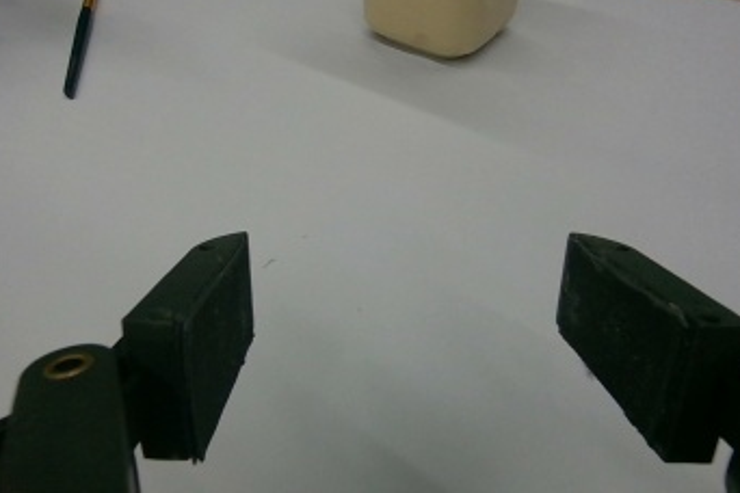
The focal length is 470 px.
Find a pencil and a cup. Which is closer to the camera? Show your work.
Pencil: pixel (76, 44), depth ≈ 29.9 cm
Cup: pixel (442, 11), depth ≈ 26.7 cm
Compare the depths: 26.7 < 29.9
Answer: cup
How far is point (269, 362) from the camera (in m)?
0.160
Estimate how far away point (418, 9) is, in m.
0.273
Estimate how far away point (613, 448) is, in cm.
14.1
